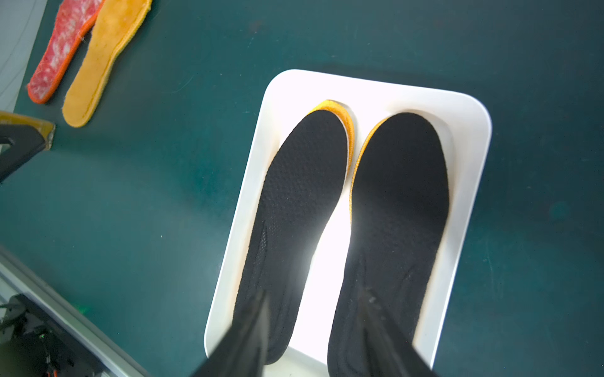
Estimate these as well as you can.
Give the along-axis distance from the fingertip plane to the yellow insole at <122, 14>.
315mm.
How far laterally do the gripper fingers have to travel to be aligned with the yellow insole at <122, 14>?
Left: 271mm.
